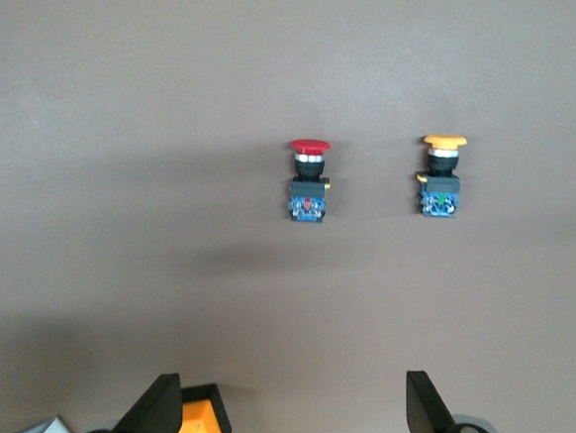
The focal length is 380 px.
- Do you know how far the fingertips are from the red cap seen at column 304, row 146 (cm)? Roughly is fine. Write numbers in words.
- twenty-four centimetres
